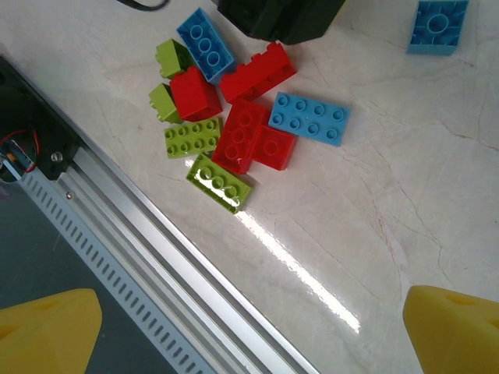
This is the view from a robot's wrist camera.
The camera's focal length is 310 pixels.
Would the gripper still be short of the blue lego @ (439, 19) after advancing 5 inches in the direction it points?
yes
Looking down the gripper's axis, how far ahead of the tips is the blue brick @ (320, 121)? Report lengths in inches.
About 7 inches along the axis.
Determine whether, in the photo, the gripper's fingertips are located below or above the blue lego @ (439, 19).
The gripper's fingertips appear below the blue lego @ (439, 19) in the photo.
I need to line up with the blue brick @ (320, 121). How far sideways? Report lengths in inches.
Roughly 2 inches to the right for the blue brick @ (320, 121).
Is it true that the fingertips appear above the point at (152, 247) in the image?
No.
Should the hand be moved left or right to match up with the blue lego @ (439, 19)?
The answer is right.
